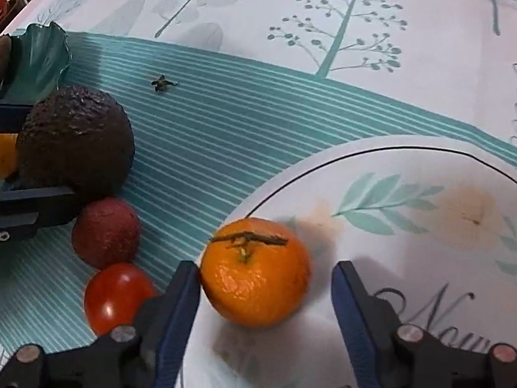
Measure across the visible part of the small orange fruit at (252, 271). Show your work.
True span ≈ 3.7 cm
Edges: (203, 256), (306, 288)
Apparent span = sqrt((306 - 203)^2 + (288 - 256)^2) = 108 px
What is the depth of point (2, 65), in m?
0.230
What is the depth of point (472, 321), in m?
0.110
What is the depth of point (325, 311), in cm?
12.5
